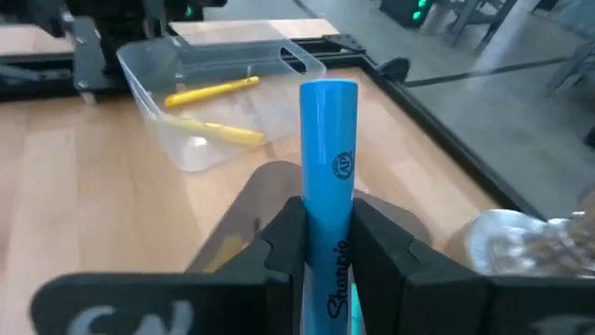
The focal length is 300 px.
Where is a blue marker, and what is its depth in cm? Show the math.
Position in the image: (327, 96)
Edges: (306, 207), (351, 207)
Size in the image = 351 - 306 = 45 px
Physical size: about 1.4 cm
Distance = focal length * physical size / size in the image = 300 * 1.4 / 45 = 9.3 cm
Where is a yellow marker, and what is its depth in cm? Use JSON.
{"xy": [187, 97], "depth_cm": 37.8}
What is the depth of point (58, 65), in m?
0.363
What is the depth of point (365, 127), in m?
0.427
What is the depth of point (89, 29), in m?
0.422
